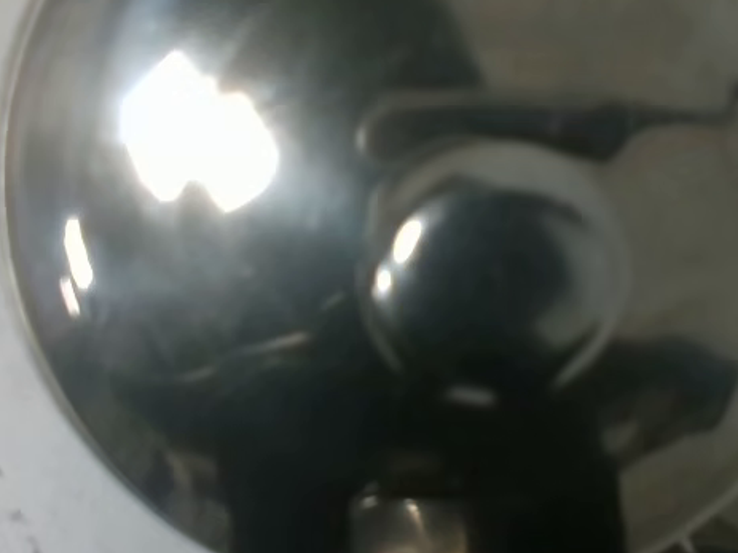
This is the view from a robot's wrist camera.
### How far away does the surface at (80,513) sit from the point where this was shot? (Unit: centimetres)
approximately 18.8 centimetres

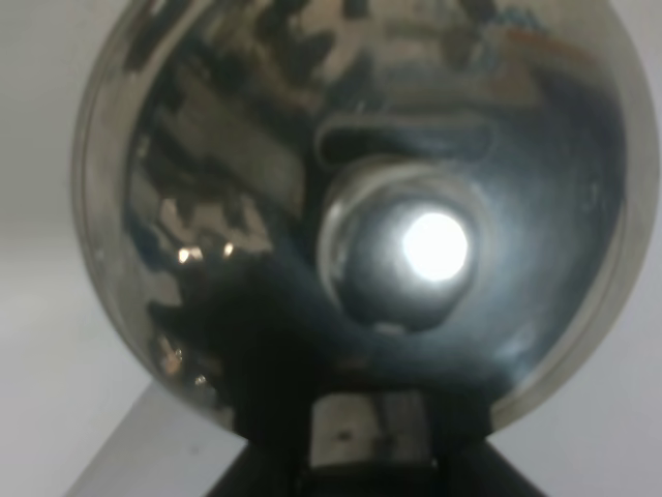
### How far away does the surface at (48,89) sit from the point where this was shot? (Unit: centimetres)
approximately 17.6 centimetres

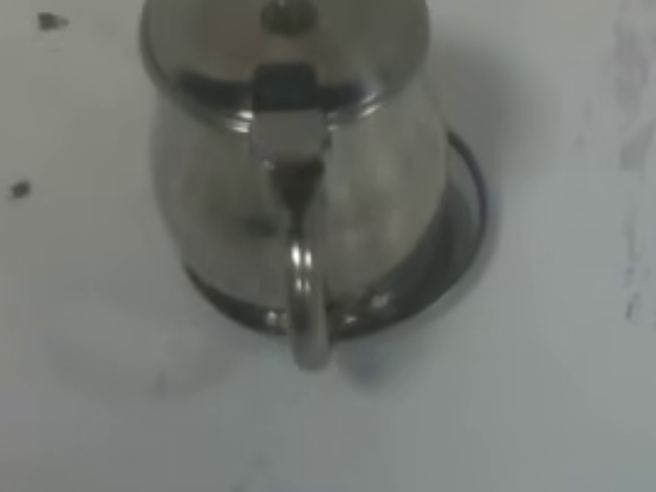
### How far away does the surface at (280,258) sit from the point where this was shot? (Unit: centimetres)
approximately 40.1 centimetres

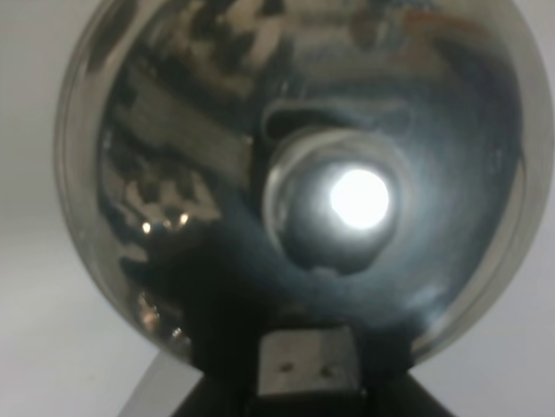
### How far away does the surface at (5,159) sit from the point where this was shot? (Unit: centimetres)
approximately 18.1 centimetres

